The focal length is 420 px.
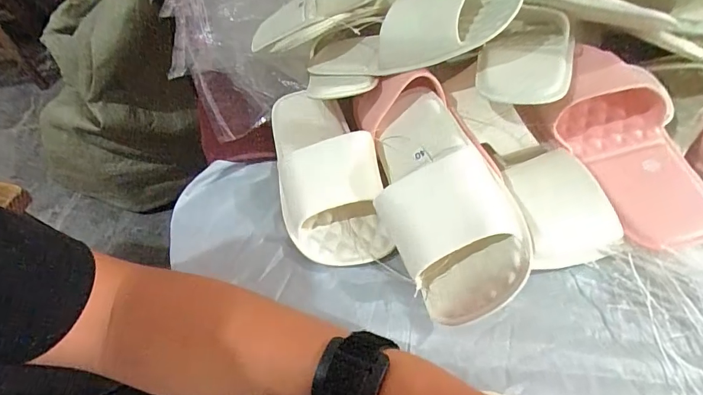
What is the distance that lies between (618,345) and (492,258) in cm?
11.4

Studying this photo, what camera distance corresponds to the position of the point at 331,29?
480mm

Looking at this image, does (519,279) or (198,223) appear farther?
(198,223)

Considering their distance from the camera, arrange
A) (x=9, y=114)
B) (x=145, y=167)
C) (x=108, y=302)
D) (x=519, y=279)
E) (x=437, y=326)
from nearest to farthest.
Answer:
(x=108, y=302)
(x=519, y=279)
(x=437, y=326)
(x=145, y=167)
(x=9, y=114)

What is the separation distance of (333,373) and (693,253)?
0.316m

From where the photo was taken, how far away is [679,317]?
13.12 inches

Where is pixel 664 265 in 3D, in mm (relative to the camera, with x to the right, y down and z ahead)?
(248, 54, 347)

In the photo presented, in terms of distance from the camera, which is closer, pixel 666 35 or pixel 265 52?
pixel 666 35

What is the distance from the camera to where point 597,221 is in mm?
366

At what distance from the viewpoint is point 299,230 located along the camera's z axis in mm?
384

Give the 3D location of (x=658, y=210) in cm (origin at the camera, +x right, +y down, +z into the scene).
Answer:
(25.1, 1.0, 35.7)

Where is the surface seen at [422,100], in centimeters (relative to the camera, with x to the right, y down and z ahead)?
(6.9, -9.4, 40.7)

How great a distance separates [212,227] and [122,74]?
0.632 metres

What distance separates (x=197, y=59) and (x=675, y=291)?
0.579 meters

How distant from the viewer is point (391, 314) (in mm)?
342

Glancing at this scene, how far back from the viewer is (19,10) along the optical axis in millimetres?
1357

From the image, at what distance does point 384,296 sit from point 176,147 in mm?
819

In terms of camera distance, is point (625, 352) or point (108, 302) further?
point (625, 352)

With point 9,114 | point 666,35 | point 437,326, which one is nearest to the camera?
point 437,326

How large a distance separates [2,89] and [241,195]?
69.64 inches

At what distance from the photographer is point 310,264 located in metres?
0.369

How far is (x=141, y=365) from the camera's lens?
26.9 centimetres

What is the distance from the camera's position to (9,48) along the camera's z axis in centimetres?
131.0
